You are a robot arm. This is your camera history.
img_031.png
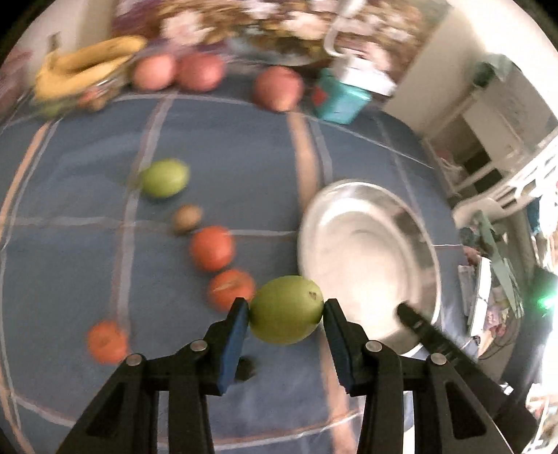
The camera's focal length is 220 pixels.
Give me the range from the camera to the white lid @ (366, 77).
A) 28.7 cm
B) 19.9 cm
A)
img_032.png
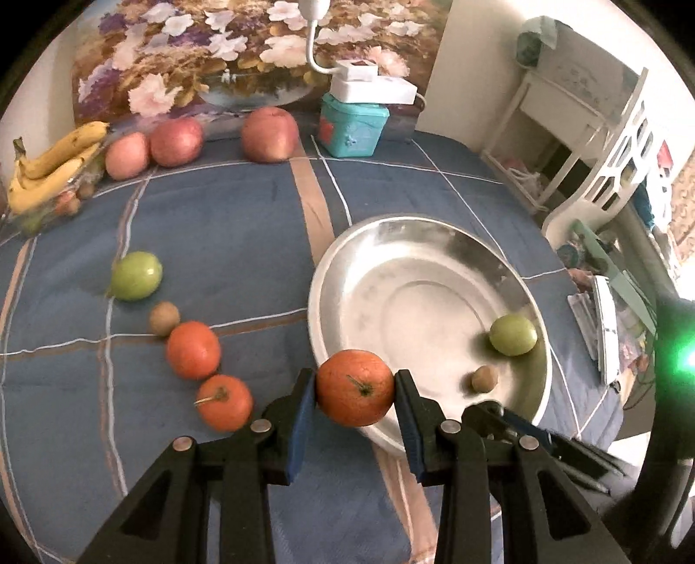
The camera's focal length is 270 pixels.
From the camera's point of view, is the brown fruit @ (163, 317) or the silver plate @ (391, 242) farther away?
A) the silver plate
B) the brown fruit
A)
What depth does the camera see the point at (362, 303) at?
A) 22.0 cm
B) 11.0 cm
A)
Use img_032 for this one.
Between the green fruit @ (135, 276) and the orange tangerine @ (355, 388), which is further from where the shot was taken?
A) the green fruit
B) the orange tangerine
A)
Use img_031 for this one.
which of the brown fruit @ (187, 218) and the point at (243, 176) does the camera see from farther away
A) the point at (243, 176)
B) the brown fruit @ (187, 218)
A)
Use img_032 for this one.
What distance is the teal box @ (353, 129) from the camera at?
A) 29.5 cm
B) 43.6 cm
A)
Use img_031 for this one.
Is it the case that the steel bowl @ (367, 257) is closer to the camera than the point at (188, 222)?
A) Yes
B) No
B)
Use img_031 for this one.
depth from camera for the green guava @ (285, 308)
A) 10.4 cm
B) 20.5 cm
A)
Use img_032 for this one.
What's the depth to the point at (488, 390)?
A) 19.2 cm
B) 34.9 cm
A)
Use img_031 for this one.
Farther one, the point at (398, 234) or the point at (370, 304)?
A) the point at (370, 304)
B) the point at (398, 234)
B)
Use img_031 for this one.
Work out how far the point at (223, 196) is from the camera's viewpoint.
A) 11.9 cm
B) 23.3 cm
B)
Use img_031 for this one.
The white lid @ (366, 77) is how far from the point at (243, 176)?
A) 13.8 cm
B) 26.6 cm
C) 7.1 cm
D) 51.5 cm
B)
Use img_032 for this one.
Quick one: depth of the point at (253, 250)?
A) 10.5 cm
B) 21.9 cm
B)
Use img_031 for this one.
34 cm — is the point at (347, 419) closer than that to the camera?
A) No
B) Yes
B)
